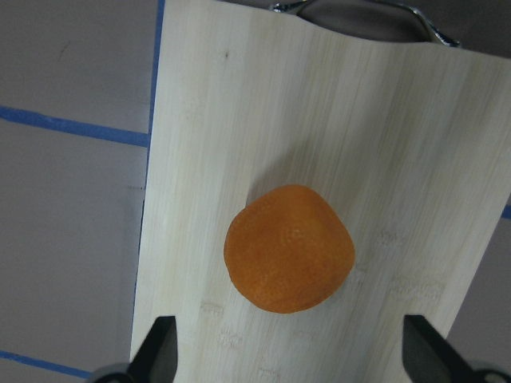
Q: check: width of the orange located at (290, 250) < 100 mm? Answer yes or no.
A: yes
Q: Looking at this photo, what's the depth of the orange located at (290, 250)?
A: about 19.6 cm
